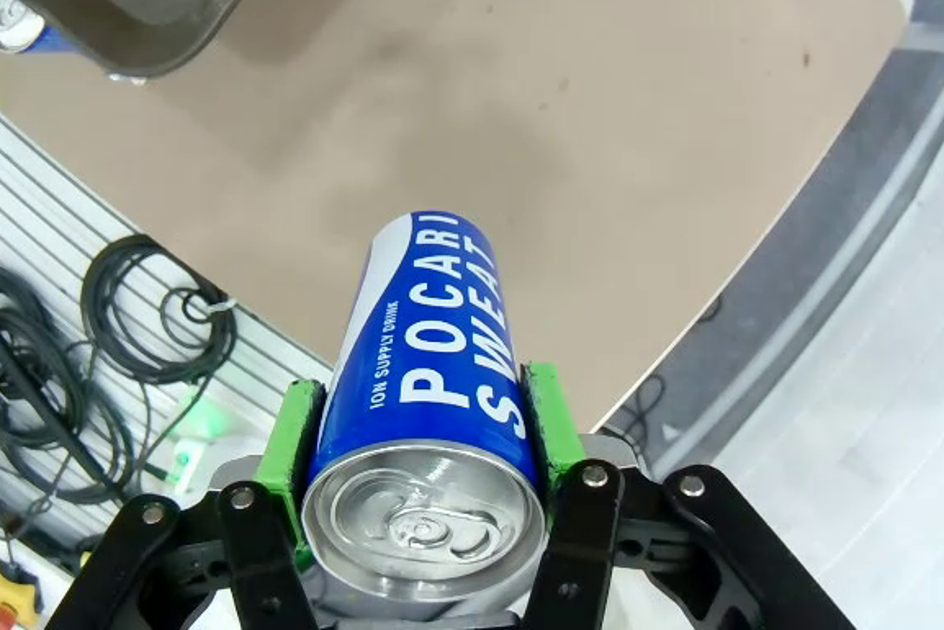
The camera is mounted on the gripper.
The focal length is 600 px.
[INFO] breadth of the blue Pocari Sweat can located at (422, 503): 4.3 cm.
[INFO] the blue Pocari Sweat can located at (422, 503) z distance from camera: 10.9 cm.
